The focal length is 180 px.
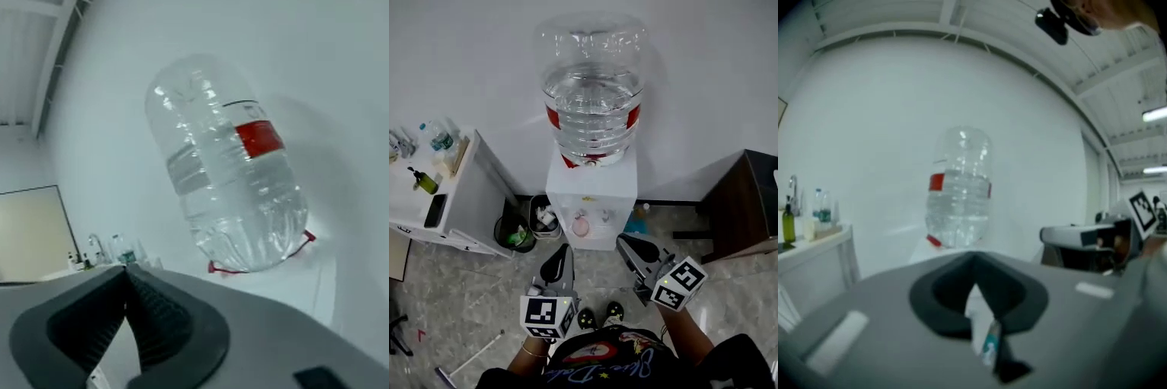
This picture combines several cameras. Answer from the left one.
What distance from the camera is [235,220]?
0.32m

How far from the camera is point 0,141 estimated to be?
4.597ft

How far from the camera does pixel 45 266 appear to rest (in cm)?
136.0

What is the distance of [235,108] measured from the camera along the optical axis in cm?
31.1

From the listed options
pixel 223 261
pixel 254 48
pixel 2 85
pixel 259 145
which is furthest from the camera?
pixel 2 85

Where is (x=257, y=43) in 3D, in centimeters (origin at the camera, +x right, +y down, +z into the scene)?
(21.9, -42.2, 44.8)

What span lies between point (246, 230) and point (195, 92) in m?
0.27

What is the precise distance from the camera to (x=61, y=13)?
73.3 centimetres

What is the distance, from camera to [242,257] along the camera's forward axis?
334mm

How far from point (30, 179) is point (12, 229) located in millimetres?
718

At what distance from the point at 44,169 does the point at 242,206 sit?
2.49m

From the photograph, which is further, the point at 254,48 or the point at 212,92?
the point at 254,48

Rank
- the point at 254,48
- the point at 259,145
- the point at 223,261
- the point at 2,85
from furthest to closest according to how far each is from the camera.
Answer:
1. the point at 2,85
2. the point at 254,48
3. the point at 223,261
4. the point at 259,145

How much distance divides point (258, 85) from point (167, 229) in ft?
2.12

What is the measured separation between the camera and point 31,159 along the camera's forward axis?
5.528ft

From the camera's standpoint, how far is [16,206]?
131.4 cm

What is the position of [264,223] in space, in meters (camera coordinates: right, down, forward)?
(0.115, 0.048, 0.311)

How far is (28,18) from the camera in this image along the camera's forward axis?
0.65m

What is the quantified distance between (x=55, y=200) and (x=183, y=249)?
1.78 meters

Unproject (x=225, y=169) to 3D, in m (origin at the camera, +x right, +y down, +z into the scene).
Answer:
(0.053, -0.040, 0.312)

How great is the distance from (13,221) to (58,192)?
635 mm

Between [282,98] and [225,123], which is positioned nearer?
[225,123]

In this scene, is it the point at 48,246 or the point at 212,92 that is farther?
the point at 48,246
